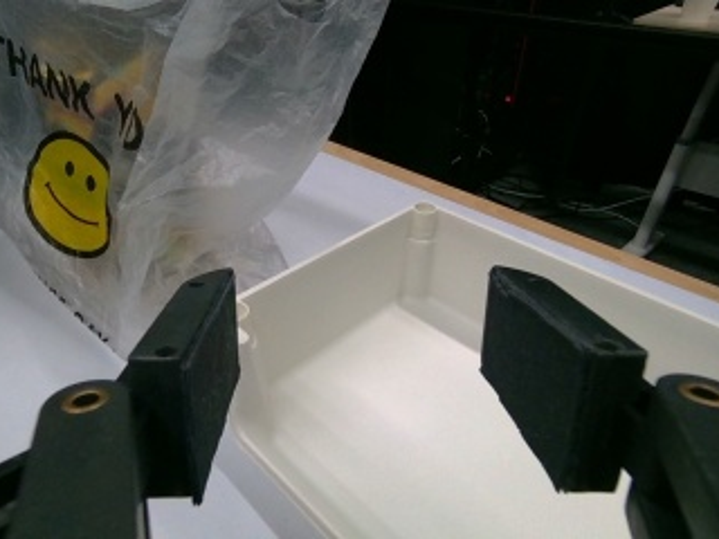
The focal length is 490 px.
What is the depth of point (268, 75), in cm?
26.5
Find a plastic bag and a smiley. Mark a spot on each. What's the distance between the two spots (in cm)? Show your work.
Plastic bag: pixel (97, 144), depth ~ 33.9 cm
Smiley: pixel (68, 169), depth ~ 36.6 cm
Gap in the image plane ~ 3.7 cm
Depth gap = 36.6 - 33.9 = 2.7 cm
Straight-line distance = sqrt(gap in the image plane**2 + depth gap**2) = sqrt(3.7**2 + 2.7**2) = 4.6 cm
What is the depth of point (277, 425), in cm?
30.2
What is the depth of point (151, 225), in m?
0.293
